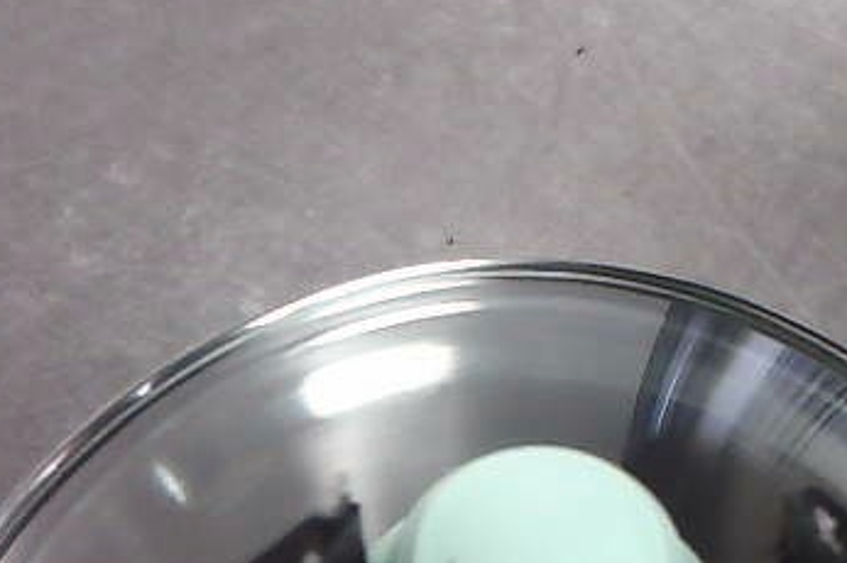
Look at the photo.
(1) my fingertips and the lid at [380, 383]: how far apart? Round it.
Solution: ~7 cm
